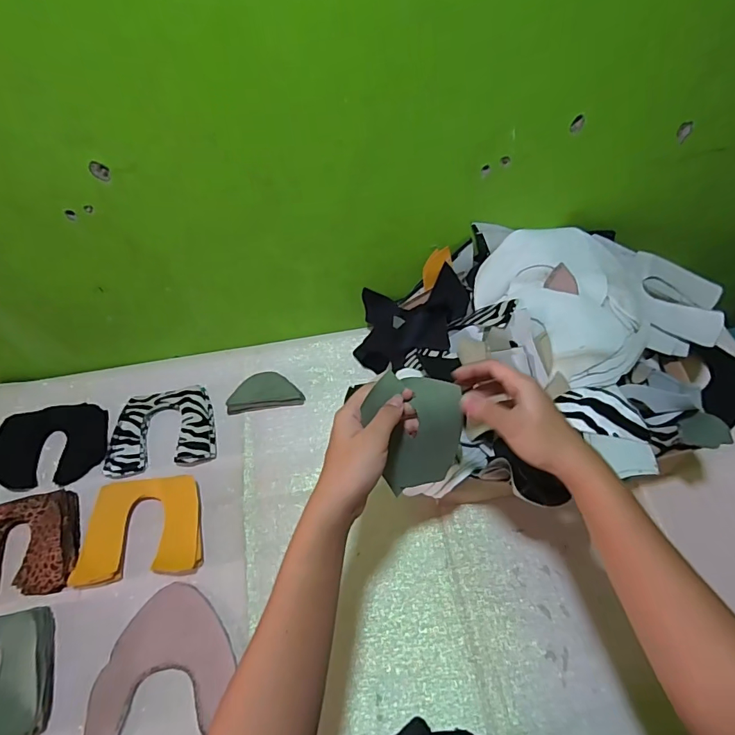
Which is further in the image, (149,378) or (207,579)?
(149,378)

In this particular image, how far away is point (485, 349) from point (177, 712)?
0.55 meters

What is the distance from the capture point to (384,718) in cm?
48.4

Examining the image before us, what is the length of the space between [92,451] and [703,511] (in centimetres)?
86.1

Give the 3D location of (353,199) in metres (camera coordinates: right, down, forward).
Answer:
(-0.019, -0.216, 0.587)

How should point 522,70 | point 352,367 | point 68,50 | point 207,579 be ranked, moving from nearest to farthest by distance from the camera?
1. point 68,50
2. point 522,70
3. point 207,579
4. point 352,367

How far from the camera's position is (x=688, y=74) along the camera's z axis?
0.53 meters

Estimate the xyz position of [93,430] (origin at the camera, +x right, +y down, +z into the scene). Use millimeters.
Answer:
(-426, 97, 709)

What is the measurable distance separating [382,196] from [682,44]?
1.200 ft

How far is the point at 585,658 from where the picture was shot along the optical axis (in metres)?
0.51

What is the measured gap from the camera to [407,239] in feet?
2.13

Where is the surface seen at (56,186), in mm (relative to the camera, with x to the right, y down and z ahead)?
(-360, -209, 527)

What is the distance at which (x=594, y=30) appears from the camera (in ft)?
1.56

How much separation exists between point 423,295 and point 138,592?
21.90 inches

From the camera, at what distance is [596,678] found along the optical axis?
1.632 feet

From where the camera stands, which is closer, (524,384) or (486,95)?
(524,384)

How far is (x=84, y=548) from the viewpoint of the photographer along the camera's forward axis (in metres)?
0.59

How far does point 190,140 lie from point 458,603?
618mm

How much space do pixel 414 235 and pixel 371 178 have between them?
0.11 meters

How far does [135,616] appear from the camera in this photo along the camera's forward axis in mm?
552

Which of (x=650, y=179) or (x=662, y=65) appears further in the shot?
(x=650, y=179)

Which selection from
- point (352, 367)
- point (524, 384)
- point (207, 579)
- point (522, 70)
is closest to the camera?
point (524, 384)

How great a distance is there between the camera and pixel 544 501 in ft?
1.48
